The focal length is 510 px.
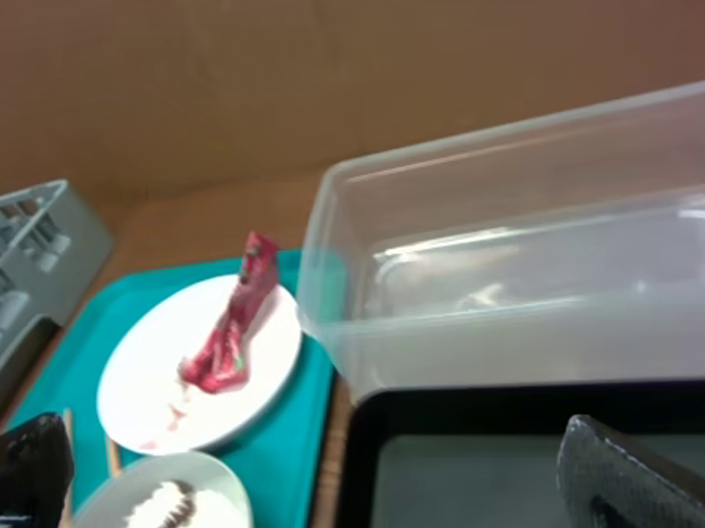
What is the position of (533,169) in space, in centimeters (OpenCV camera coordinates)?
(14.4, -7.6, 41.9)

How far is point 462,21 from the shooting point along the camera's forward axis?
52.6 cm

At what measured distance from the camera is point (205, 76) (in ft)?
1.96

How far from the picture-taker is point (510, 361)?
304 mm

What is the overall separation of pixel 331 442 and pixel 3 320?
1.215ft

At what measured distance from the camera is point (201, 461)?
0.33 meters

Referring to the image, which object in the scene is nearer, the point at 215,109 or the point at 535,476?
the point at 535,476

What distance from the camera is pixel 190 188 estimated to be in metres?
0.72

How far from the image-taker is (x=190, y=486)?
1.088 feet

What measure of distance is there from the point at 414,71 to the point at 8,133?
0.58 metres

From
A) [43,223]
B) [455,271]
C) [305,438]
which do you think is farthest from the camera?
[43,223]

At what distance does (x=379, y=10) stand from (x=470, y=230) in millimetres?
253

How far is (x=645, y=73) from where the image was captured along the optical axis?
54.5 cm

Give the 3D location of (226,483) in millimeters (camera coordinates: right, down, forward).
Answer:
(-80, 138, 318)

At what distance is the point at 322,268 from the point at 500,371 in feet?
0.44

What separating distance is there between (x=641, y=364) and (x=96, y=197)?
0.73 m

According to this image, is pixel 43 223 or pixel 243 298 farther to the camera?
pixel 43 223

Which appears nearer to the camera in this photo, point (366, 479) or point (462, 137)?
point (366, 479)

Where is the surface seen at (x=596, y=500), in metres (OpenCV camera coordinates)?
(0.040, 0.039, 0.087)

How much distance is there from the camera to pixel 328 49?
0.56m

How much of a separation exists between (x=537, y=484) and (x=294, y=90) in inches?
18.80

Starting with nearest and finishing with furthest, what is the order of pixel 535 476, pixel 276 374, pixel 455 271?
pixel 535 476 → pixel 276 374 → pixel 455 271

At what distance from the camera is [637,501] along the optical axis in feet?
0.25
